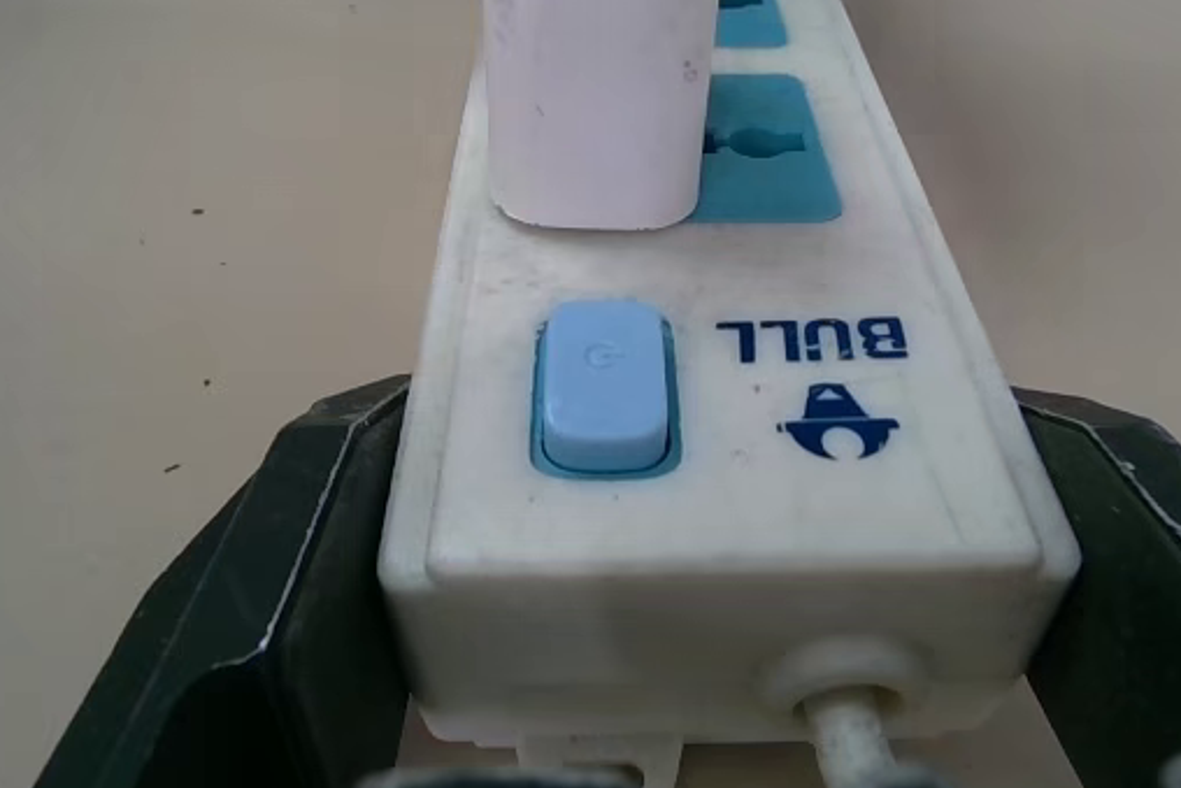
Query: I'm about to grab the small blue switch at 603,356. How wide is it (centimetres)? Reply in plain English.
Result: Somewhere near 1 cm.
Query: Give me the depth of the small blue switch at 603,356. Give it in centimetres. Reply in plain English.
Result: Around 8 cm.
